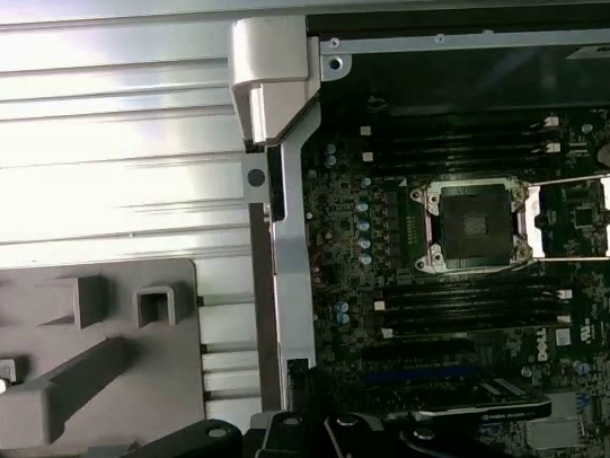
* **measured depth of the dark cpu socket at (473, 225) (cm):** 36.6
* **estimated depth of pixel (459, 352) (cm):** 36.3
* **the grey holder block at (96, 301) depth (cm):** 34.5
* **pixel (395, 239) distance to camera (cm):** 35.6
* **range to pixel (424, 131) (cm):** 36.6
* **pixel (121, 54) camera depth (cm):** 36.7
* **pixel (139, 46) camera range (cm):** 36.9
